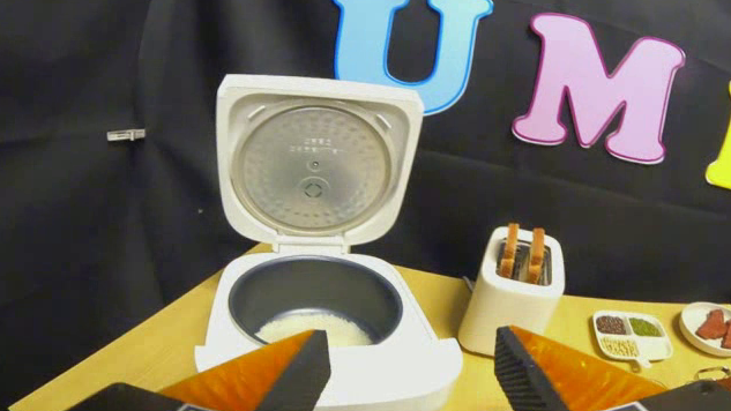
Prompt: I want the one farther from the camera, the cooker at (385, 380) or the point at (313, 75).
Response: point at (313, 75)

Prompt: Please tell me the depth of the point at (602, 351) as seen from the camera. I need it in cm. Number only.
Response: 49.3

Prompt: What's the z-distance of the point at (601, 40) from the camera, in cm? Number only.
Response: 54.9

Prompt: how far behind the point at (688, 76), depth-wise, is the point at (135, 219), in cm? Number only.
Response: 36.9

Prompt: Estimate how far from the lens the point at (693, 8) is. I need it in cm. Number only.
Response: 42.9

